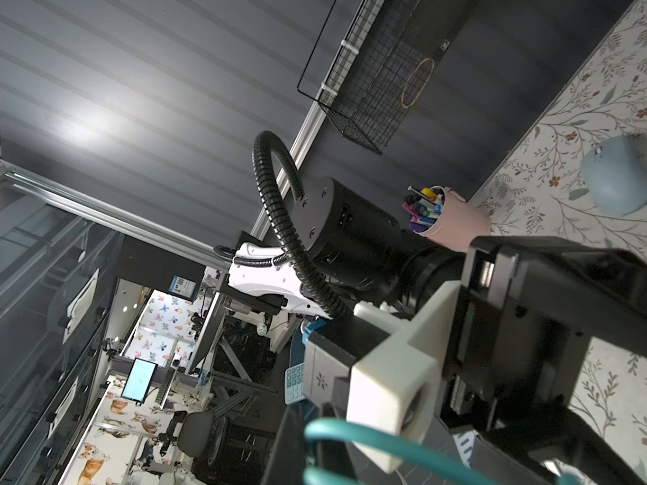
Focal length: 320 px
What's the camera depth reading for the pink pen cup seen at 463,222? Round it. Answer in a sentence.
That's 59 centimetres.
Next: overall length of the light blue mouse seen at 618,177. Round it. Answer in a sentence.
That's around 10 centimetres.
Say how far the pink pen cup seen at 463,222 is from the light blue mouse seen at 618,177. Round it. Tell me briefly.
Roughly 22 centimetres.
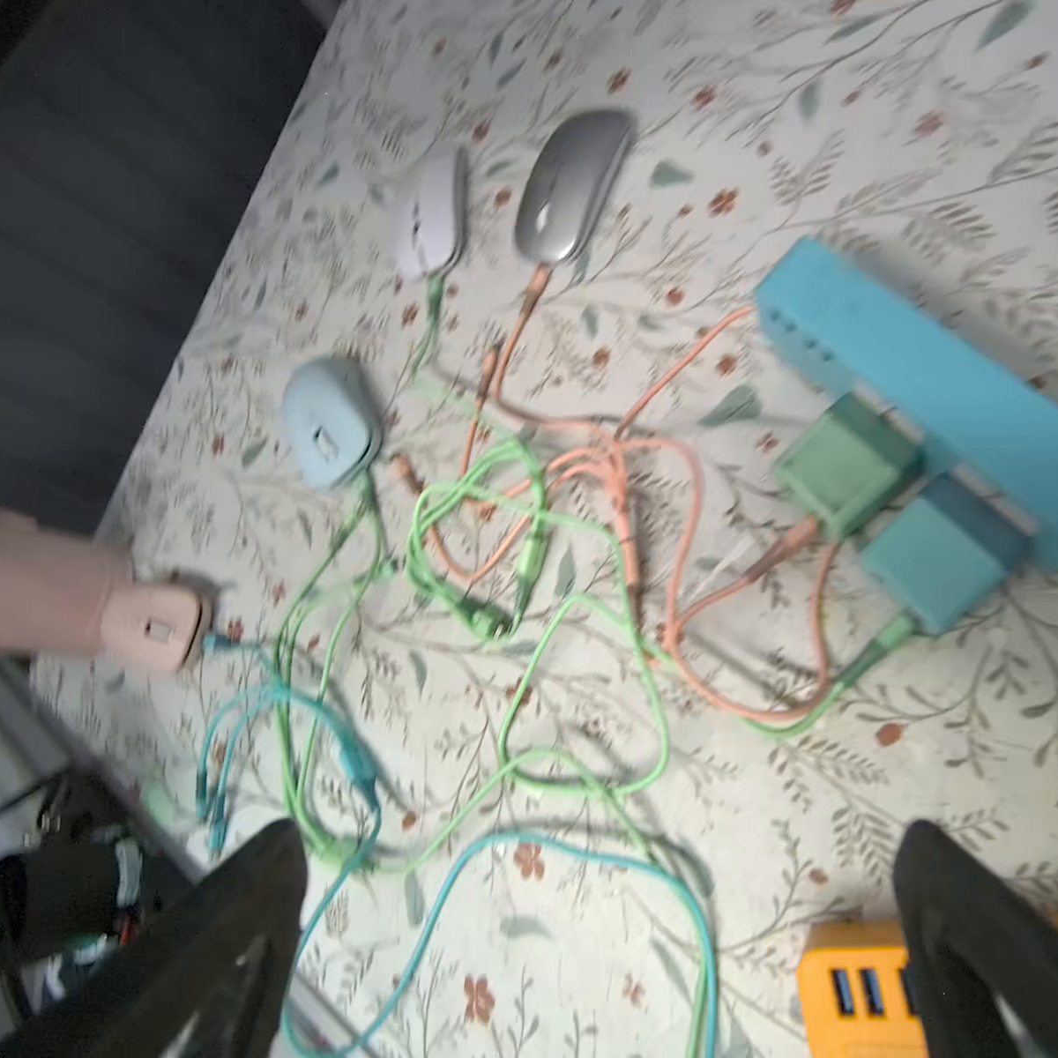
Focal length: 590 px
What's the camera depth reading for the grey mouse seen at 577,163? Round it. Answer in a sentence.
That's 38 centimetres.
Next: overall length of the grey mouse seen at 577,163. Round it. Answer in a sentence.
That's around 11 centimetres.
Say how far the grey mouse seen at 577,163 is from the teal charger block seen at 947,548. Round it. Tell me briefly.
Roughly 31 centimetres.
